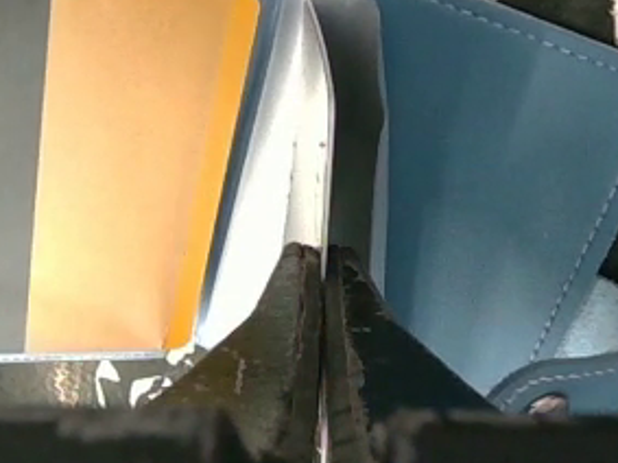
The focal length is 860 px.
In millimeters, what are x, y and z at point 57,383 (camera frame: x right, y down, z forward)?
(-69, 41, 241)

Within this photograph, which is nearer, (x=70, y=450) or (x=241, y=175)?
(x=70, y=450)

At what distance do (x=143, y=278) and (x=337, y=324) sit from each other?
7.9 cm

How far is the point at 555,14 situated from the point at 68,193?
0.307 ft

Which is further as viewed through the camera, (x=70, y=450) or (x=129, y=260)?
(x=129, y=260)

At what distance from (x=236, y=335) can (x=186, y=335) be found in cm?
8.6

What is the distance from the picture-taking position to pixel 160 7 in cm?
14.4

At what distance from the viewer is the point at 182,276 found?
179mm

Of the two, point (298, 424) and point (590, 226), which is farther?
point (590, 226)

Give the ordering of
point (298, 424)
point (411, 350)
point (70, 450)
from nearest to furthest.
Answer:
point (70, 450) < point (298, 424) < point (411, 350)

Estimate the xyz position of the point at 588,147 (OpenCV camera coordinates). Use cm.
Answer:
(5.0, -1.5, 15.0)

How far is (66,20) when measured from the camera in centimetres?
14.1

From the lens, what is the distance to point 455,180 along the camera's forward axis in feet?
0.533

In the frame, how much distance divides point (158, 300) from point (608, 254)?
0.090 m

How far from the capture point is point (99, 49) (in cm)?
14.6

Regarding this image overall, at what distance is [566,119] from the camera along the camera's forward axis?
14.9 cm

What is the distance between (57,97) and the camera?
0.488 ft

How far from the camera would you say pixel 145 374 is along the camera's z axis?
225 millimetres

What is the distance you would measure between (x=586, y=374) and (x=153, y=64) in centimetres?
9.9

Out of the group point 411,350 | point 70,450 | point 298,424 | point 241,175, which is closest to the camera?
point 70,450

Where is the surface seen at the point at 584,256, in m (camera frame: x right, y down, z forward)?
(0.051, 0.005, 0.159)

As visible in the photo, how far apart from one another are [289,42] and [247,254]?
0.049 m

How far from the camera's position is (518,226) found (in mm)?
161
